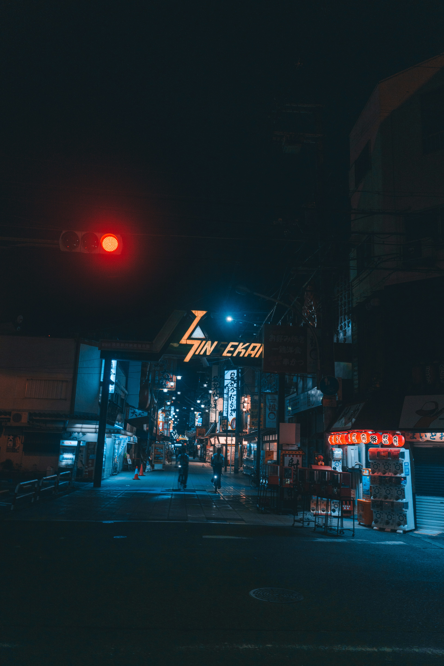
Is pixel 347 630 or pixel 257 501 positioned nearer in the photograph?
pixel 347 630

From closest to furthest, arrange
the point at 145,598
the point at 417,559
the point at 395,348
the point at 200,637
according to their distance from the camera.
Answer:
the point at 200,637 < the point at 145,598 < the point at 417,559 < the point at 395,348

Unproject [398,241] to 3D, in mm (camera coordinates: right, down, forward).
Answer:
(6340, -3300, 16422)

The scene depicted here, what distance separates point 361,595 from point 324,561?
2.49 m

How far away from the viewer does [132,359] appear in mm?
23406

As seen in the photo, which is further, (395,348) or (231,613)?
(395,348)

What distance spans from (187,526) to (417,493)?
24.3ft

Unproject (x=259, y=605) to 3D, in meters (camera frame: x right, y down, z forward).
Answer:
(0.53, 3.83, 6.43)

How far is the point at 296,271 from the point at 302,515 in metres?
8.81

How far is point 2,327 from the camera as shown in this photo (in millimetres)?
29125

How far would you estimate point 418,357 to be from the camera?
50.1ft

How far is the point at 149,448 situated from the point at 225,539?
3922 centimetres

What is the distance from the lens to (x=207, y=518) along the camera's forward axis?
1519cm

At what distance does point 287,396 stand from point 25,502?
18.6 m

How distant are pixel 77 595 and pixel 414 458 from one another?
39.0 feet

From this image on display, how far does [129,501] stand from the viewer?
18.8m

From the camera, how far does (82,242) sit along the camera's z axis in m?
8.94

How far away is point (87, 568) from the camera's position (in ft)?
26.2

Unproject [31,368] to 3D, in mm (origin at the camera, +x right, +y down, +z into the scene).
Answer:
(-11392, 2114, 27391)

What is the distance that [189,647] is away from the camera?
4957mm

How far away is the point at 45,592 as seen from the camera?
657 centimetres

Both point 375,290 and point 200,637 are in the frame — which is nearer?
point 200,637

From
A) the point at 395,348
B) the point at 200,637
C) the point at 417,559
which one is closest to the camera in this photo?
the point at 200,637
